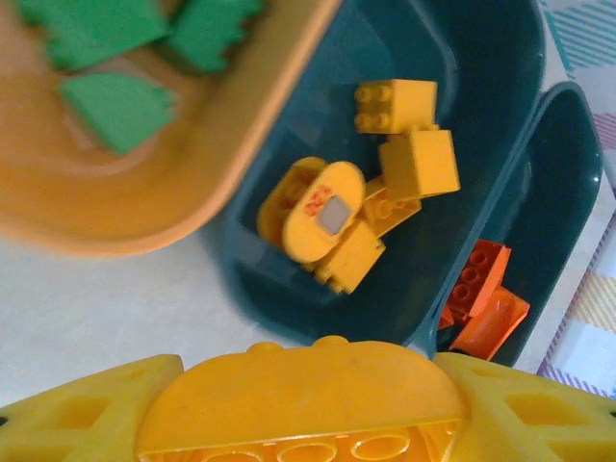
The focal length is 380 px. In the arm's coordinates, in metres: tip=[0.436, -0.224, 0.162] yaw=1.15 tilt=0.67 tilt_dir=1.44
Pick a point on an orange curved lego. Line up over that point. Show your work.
Orange curved lego: at (337, 398)
Going straight down, the gripper lands at: (305, 375)
Offset right in the picture ≈ -0.010 m (as if seen from straight overhead; perspective puts the point's pixel right of the landing spot)
Offset up in the picture ≈ 0.013 m (as if seen from straight overhead; perspective puts the point's pixel below the landing spot)
Picture right, in the arm's axes = (cos(yaw), sin(yaw)) = (cos(1.15), sin(1.15)) = (0.408, 0.913)
Picture up, in the arm's axes = (-sin(yaw), cos(yaw)) = (-0.913, 0.408)
Move = offset right × picture right + offset up × picture up = -0.010 × (0.408, 0.913) + 0.013 × (-0.913, 0.408) = (-0.016, -0.004) m
Goal = tip + move = (0.436, -0.224) + (-0.016, -0.004) = (0.420, -0.228) m
Distance to move = √((-0.016)² + (-0.004)²) = 0.016 m
Lined up already (within 0.02 m)? 0.016 < 0.02, so yes
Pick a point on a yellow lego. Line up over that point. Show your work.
Yellow lego: at (392, 106)
Going straight down, the gripper lands at: (305, 375)
Offset right in the picture ≈ 0.138 m
Offset up in the picture ≈ 0.069 m
Picture right, in the arm's axes = (cos(yaw), sin(yaw)) = (cos(1.15), sin(1.15)) = (0.408, 0.913)
Picture up, in the arm's axes = (-sin(yaw), cos(yaw)) = (-0.913, 0.408)
Move = offset right × picture right + offset up × picture up = 0.138 × (0.408, 0.913) + 0.069 × (-0.913, 0.408) = (-0.007, 0.154) m
Goal = tip + move = (0.436, -0.224) + (-0.007, 0.154) = (0.429, -0.070) m
Distance to move = √((-0.007)² + 0.154²) = 0.154 m
Lined up already (within 0.02 m)? 0.154 ≥ 0.02, so no
